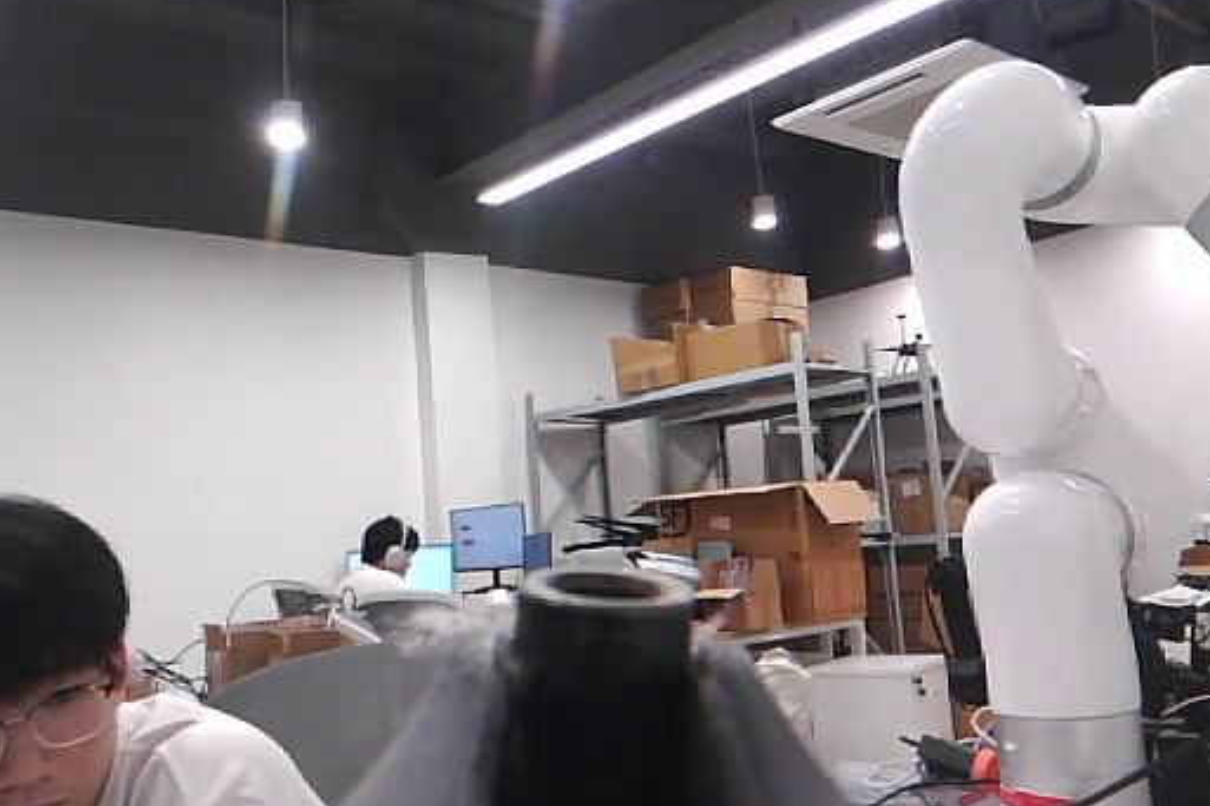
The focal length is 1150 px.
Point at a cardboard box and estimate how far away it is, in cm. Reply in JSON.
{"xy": [739, 347], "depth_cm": 441.3}
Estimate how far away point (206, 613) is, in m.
3.770
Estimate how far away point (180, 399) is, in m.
3.946
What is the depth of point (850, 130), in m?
3.822
